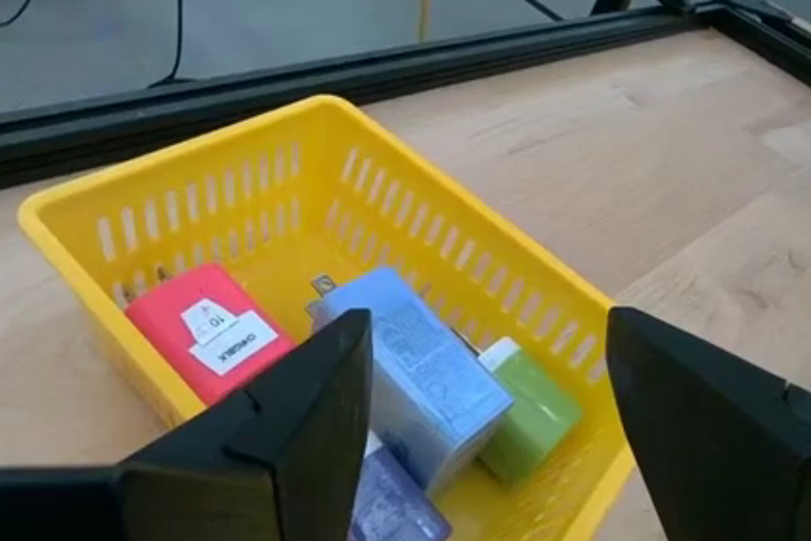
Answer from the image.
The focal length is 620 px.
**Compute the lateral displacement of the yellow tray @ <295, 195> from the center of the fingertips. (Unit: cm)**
left: 6.1

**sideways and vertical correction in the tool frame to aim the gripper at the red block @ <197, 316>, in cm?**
left: 7.6, down: 3.0

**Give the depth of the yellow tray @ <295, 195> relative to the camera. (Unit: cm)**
23.3

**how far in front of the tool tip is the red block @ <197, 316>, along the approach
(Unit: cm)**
5.9

